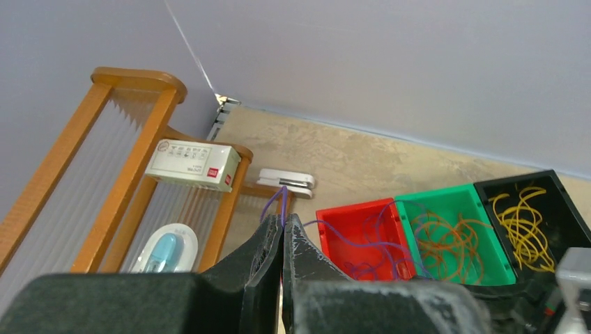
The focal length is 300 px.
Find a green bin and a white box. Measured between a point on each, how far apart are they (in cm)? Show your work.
Green bin: pixel (446, 201), depth ~ 47.0 cm
White box: pixel (192, 163), depth ~ 38.8 cm
Difference in the image plane ~ 37.5 cm
Depth difference = 47.0 - 38.8 = 8.2 cm
Distance = sqrt(difference in the image plane**2 + depth difference**2) = sqrt(37.5**2 + 8.2**2) = 38.4 cm
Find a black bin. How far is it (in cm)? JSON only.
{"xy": [550, 182], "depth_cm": 43.9}
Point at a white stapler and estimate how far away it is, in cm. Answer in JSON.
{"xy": [286, 181], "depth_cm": 54.7}
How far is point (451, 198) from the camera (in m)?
0.462
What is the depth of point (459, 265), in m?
0.466
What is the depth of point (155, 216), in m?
0.406
